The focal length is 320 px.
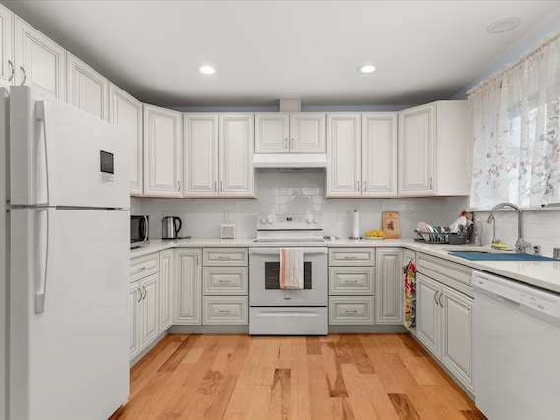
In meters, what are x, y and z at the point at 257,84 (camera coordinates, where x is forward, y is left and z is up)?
(3.19, 0.22, 1.25)

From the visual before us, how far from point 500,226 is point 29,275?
318 cm

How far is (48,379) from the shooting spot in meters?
1.44

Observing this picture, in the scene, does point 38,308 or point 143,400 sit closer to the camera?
point 38,308

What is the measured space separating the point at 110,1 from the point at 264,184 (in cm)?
228

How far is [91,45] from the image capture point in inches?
97.9

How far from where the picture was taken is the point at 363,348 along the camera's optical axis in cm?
288

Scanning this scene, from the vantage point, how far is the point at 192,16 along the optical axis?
6.88ft

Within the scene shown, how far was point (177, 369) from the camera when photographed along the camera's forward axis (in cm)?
256

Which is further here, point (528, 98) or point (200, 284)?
point (200, 284)

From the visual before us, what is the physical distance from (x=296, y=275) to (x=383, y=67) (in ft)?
6.84

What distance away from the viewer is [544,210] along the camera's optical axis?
7.05 feet

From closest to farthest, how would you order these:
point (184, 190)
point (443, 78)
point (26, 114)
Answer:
1. point (26, 114)
2. point (443, 78)
3. point (184, 190)

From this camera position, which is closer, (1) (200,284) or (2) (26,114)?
(2) (26,114)

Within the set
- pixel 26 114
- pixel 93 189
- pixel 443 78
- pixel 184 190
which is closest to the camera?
pixel 26 114

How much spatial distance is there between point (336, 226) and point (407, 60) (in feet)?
6.31

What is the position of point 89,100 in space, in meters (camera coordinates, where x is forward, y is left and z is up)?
(2.49, 1.45, 0.83)

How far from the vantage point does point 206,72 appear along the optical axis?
9.59ft

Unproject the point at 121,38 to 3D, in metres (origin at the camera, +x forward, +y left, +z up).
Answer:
(2.38, 1.15, 1.25)

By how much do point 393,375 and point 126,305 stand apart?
1951 mm

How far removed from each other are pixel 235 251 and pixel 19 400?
209cm

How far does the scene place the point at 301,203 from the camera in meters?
3.85

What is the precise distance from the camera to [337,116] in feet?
11.7
